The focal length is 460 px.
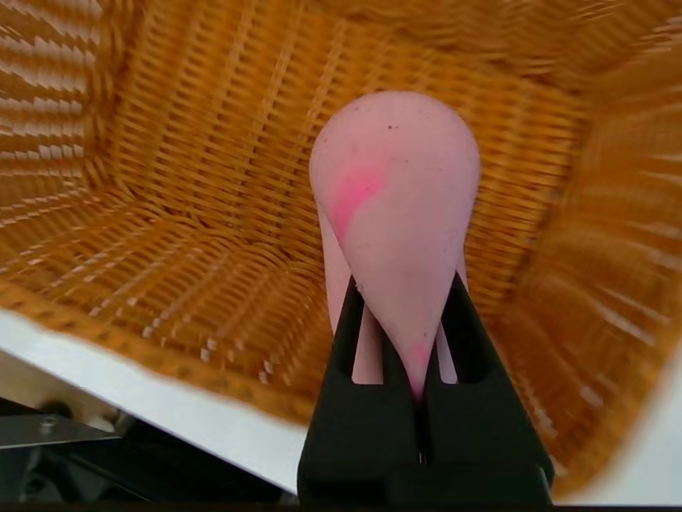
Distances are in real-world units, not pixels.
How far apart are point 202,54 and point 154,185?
0.248 ft

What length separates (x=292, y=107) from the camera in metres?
0.241

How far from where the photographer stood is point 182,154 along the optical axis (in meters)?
0.255

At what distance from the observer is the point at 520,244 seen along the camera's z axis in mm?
234

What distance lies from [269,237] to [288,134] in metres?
0.056

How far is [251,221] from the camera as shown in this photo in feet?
0.821

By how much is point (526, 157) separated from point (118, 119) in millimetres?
221

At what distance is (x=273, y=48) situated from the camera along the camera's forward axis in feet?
0.787

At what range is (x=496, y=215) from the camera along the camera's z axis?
0.766 ft

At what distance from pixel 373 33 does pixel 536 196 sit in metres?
0.117

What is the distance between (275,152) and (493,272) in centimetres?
13.1

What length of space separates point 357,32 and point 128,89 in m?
0.130

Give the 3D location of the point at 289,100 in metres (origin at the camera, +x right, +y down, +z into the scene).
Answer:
(-0.027, -0.081, 0.241)

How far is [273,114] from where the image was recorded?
24.3 centimetres

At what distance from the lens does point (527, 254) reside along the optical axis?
234mm

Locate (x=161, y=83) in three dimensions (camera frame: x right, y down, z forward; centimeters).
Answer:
(-9.8, -9.4, 25.3)

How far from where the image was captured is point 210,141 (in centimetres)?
25.1

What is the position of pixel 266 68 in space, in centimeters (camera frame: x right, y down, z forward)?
(-3.9, -9.8, 24.1)
